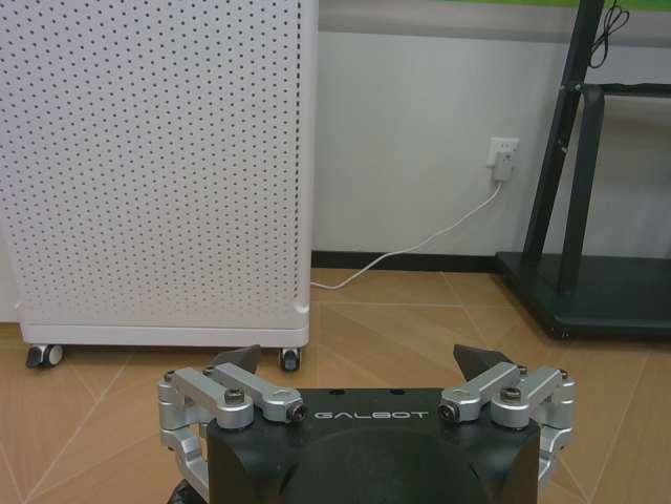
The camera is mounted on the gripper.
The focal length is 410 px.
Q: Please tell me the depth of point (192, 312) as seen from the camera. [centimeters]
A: about 79.2 cm
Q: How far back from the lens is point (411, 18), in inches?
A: about 42.8 in
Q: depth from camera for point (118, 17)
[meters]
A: about 0.602 m
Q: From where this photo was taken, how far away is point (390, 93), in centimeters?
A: about 116.0 cm
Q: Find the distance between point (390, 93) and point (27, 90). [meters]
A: about 0.846 m
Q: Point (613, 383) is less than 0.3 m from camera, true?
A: no
